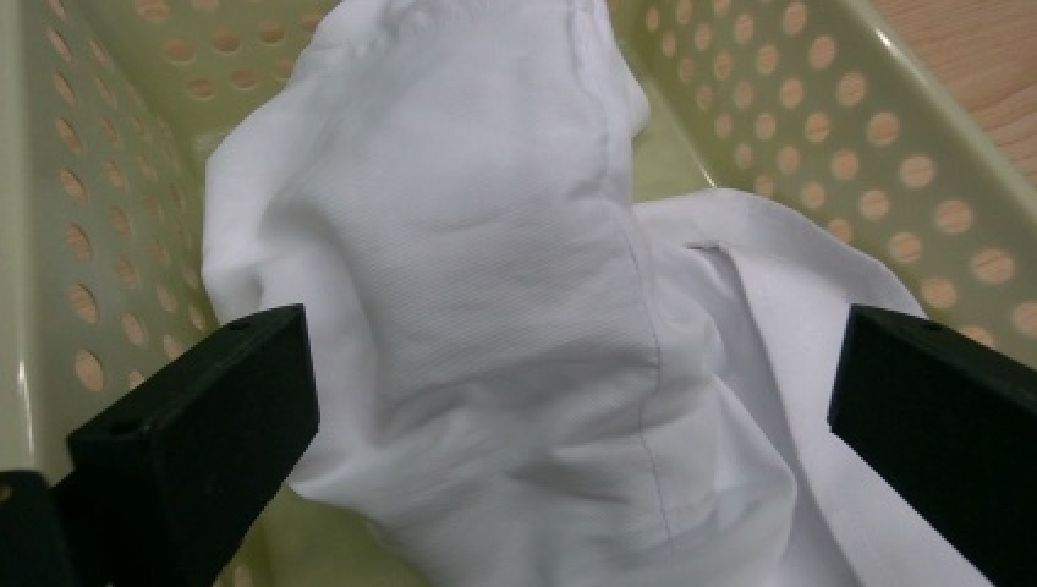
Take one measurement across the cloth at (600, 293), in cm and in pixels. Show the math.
Real span ≈ 19.6 cm
Opposite edges: (209, 293), (911, 293)
Span in the image = 911 - 209 = 702 px
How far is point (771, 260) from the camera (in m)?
0.17
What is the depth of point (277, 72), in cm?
19.7
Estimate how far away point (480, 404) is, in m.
0.12
